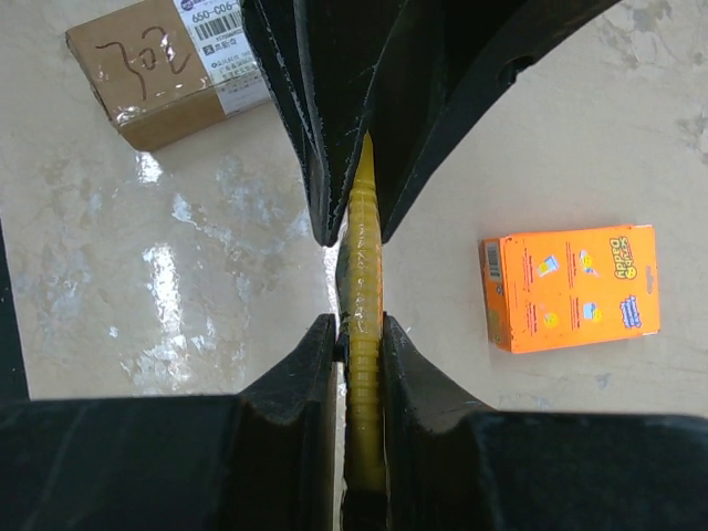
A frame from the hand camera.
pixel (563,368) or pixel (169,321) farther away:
pixel (563,368)
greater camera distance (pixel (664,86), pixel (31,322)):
pixel (664,86)
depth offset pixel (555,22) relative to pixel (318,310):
-30.6 cm
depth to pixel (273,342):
38.7 cm
